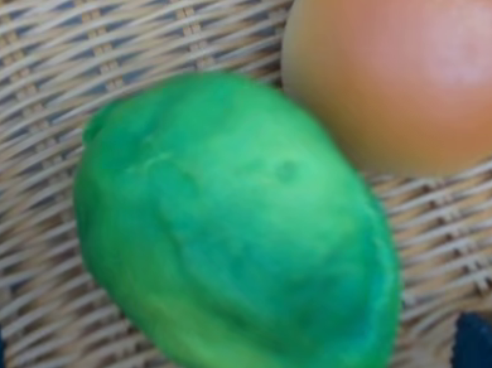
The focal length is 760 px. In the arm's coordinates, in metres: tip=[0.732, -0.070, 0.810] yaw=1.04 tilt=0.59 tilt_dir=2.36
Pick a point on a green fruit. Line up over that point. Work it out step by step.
Green fruit: pixel (236, 237)
Where the gripper would land: (210, 332)
Error right in the image ≈ 0.005 m
Error up in the image ≈ 0.018 m
Image right, in the arm's axes = (cos(yaw), sin(yaw)) = (cos(1.04), sin(1.04)) = (0.506, 0.862)
Image up, in the arm's axes = (-sin(yaw), cos(yaw)) = (-0.862, 0.506)
Move = error right * image right + error up * image up = 0.005 * (0.506, 0.862) + 0.018 * (-0.862, 0.506) = (-0.013, 0.013) m
New position = tip + move = (0.732, -0.070) + (-0.013, 0.013) = (0.719, -0.057) m
Distance to move = sqrt((-0.013)^2 + 0.013^2) = 0.018 m
Lined up already (within 0.02 m)? 0.018 < 0.02, so yes
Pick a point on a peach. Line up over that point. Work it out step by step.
Peach: pixel (420, 42)
Where the gripper would land: (210, 332)
Error right in the image ≈ 0.051 m
Error up in the image ≈ 0.062 m
Image right, in the arm's axes = (cos(yaw), sin(yaw)) = (cos(1.04), sin(1.04)) = (0.506, 0.862)
Image up, in the arm's axes = (-sin(yaw), cos(yaw)) = (-0.862, 0.506)
Move = error right * image right + error up * image up = 0.051 * (0.506, 0.862) + 0.062 * (-0.862, 0.506) = (-0.028, 0.075) m
New position = tip + move = (0.732, -0.070) + (-0.028, 0.075) = (0.704, 0.005) m
Distance to move = sqrt((-0.028)^2 + 0.075^2) = 0.080 m
Lined up already (within 0.02 m)? 0.080 >= 0.02, so no
